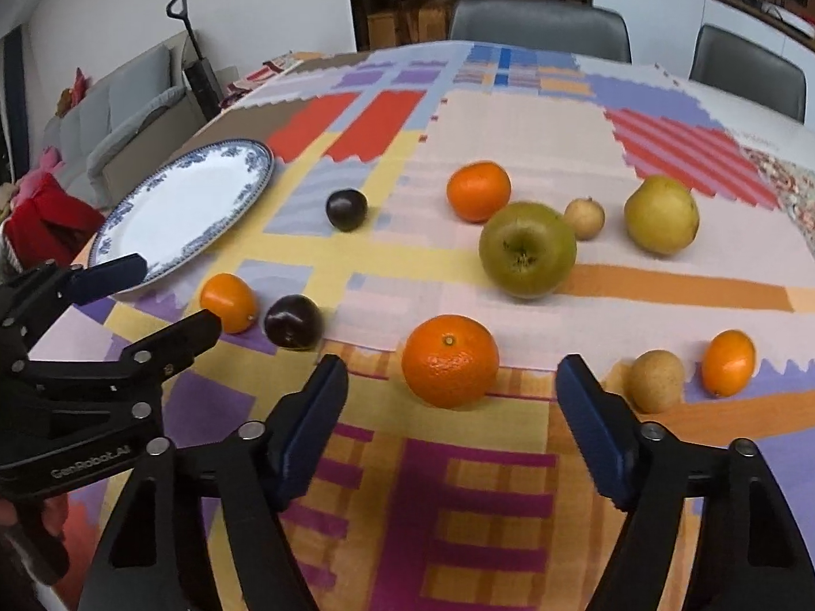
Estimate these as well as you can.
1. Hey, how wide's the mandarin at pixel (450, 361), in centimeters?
4.0 cm
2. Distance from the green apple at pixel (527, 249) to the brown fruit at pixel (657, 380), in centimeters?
8.5 cm
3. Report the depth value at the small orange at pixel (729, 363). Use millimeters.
125 mm
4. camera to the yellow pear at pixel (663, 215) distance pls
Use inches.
7.1 in
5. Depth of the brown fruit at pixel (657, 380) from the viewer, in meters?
0.129 m
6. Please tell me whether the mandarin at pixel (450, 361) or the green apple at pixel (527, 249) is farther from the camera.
The green apple
